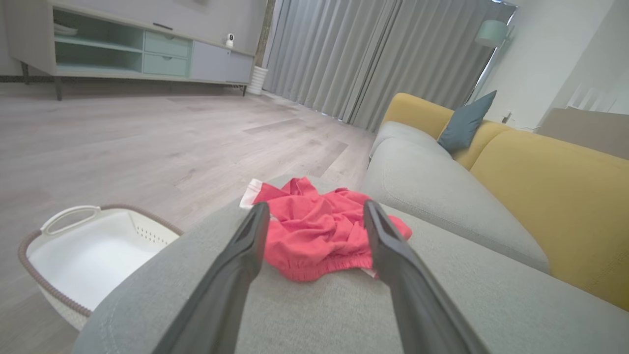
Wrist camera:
Prompt: depth of the surface at (x=482, y=129)
Report lengths in m. Reply in plain English.
Response: The surface at (x=482, y=129) appears at a camera distance of 1.67 m.

Prompt: Checking: how far is the surface at (x=432, y=331) from my camera right now, in m? Reply in plain English.
Response: Relative to the camera, the surface at (x=432, y=331) sits at a depth of 0.05 m.

Prompt: Work out how far the surface at (x=75, y=225) is from the camera's viewpoint. Report lengths in m. Reply in plain English.
Response: From the lens, the surface at (x=75, y=225) is about 0.53 m away.

Prompt: Estimate depth: the surface at (x=472, y=237). Report lengths in m. Reply in plain English.
Response: The distance between the lens and the surface at (x=472, y=237) is 0.67 m.

Prompt: Tell me how far into the scene the surface at (x=89, y=227) sits, measured from the camera. Report lengths in m. Reply in plain English.
Response: The surface at (x=89, y=227) is at a depth of 0.54 m.

Prompt: Need depth of the surface at (x=256, y=120) from the camera. Report lengths in m. Reply in plain English.
Response: In camera coordinates, the surface at (x=256, y=120) has a depth of 2.22 m.

Prompt: How far off is the surface at (x=131, y=335) from whoever took this picture, in m? Reply in plain English.
Response: The camera sees the surface at (x=131, y=335) at a depth of 0.20 m.

